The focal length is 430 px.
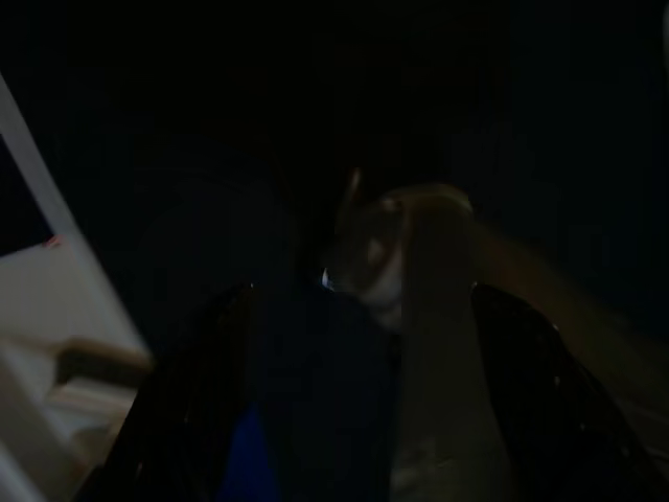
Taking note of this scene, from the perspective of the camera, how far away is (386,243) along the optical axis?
26.5 centimetres

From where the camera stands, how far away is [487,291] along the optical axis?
10.2 centimetres

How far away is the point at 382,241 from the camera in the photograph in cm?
26.9

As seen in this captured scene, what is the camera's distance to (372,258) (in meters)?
0.270

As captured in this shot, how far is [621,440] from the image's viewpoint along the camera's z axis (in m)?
0.061

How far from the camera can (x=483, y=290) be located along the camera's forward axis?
10.4 cm
